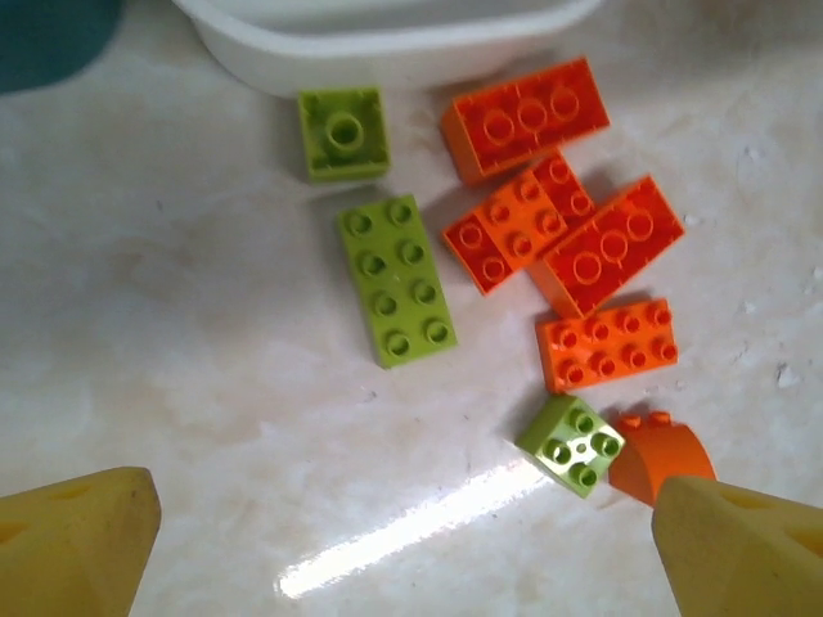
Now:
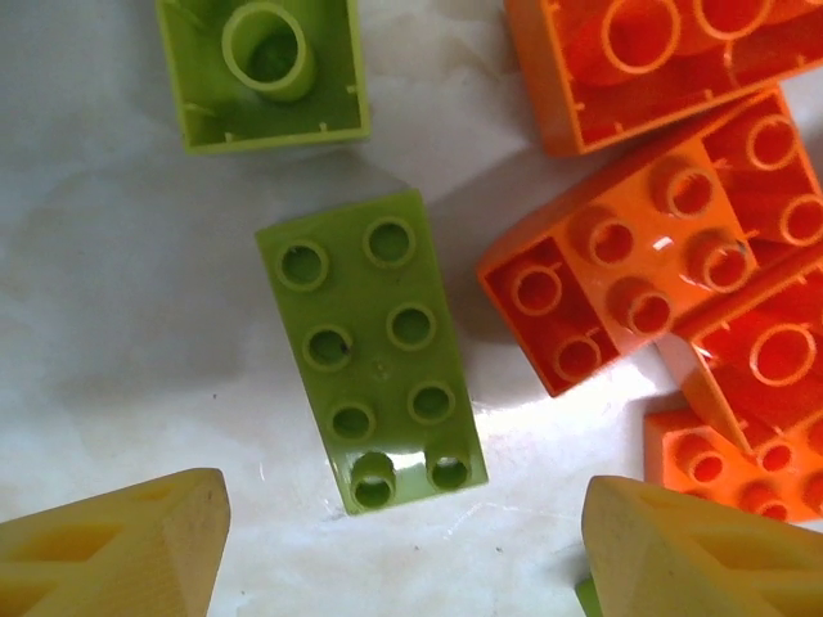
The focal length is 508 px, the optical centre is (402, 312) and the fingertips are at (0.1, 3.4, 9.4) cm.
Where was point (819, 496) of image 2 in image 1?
[628, 359]
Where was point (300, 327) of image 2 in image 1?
[360, 254]
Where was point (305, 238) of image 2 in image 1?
[363, 211]
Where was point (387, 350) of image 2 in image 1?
[403, 266]
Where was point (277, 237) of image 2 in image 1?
[349, 212]
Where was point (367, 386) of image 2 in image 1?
[394, 285]
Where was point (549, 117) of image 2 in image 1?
[465, 164]
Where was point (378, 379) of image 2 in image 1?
[399, 281]
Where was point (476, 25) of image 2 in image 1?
[427, 129]
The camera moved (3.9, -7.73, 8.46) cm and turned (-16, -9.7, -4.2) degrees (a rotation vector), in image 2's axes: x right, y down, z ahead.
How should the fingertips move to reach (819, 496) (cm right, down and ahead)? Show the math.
Same point in image 1: (628, 359)
Lens distortion: small
Without the rotation = (628, 359) rotated by (16, 9.7, 4.2) degrees = (744, 235)
Parallax in y = 235 - 496 = -261 px
Pixels from centre = 235 - 312 = -77 px
Depth = (focal length × move down - pixels from centre × move ahead) / parallax = (508 × (-7.73) - (-77) × 8.46) / (-261) = (-3926.84 - (-651.42)) / (-261) = -3275.42 / (-261) = 12.5 cm
Right of the camera ≈ 10.4 cm
Down from the camera ≈ 4.6 cm
From the fingertips = (right, down, depth) - fingertips = (10.4, 4.6, 12.5) - (0.1, 3.4, 9.4) = (10.3, 1.2, 3.1) cm
Between the fingers? no
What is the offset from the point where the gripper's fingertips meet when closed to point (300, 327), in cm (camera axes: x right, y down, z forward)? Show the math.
Same point in image 1: (360, 254)
Lens distortion: small
Without the rotation = (360, 254) rotated by (16, 9.7, 4.2) degrees = (457, 101)
Parallax in y = 101 - 327 = -226 px
Pixels from centre = 101 - 312 = -211 px
Depth = (focal length × move down - pixels from centre × move ahead) / parallax = (508 × (-7.73) - (-211) × 8.46) / (-226) = (-3926.84 - (-1785.06)) / (-226) = -2141.78 / (-226) = 9.5 cm
Right of the camera = (x - centre x) × depth / focal length = (300 - 402) × 9.5 / 508 = -1.9 cm
Down from the camera = (y - centre y) × depth / focal length = (327 - 312) × 9.5 / 508 = 0.3 cm
From the fingertips = (right, down, depth) - fingertips = (-1.9, 0.3, 9.5) - (0.1, 3.4, 9.4) = (-2.0, -3.1, 0.1) cm
Between the fingers? no
